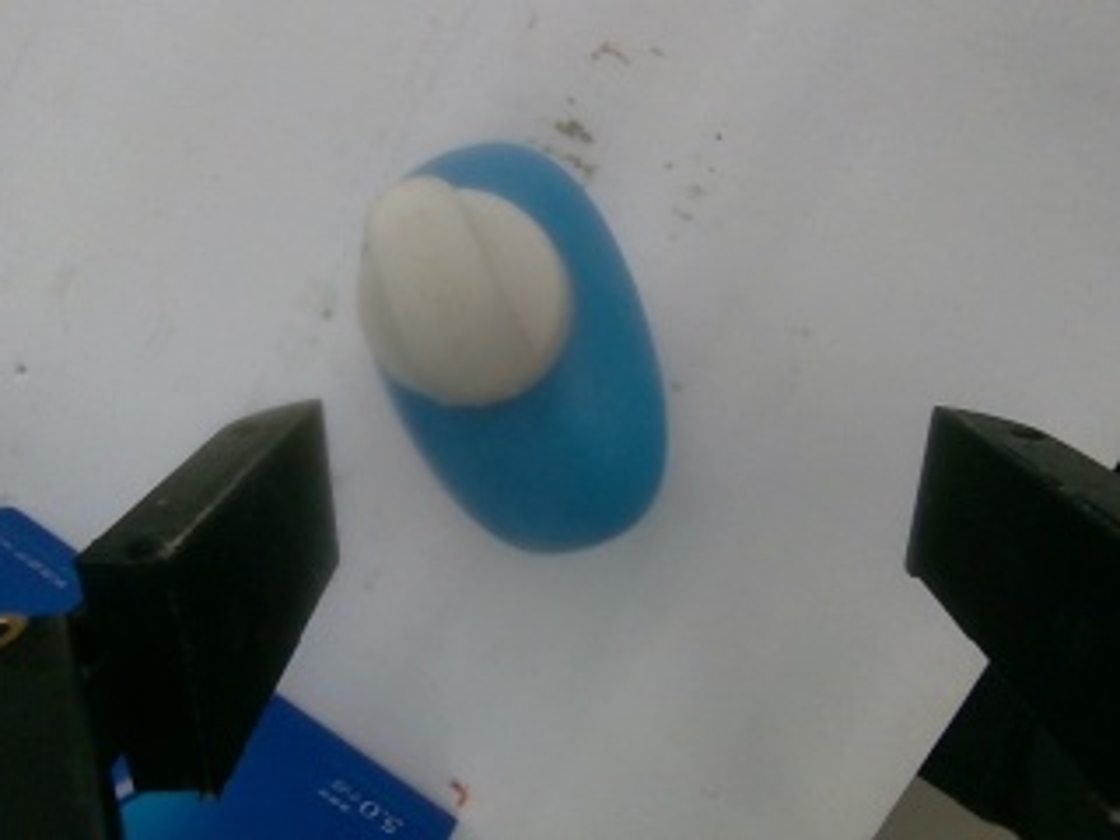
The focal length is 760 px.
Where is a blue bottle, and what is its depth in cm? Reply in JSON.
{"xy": [558, 435], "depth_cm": 13.5}
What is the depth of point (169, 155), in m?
0.327
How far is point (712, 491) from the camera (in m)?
0.297
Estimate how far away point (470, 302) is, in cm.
11.0
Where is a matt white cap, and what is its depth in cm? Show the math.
Location: (467, 295)
Opposite edges: (463, 190), (463, 404)
Size in pixels = 404 - 190 = 214 px
Actual size ≈ 3.2 cm
Distance from the camera = focal length * actual size / size in pixels = 760 * 3.2 / 214 = 11.4 cm
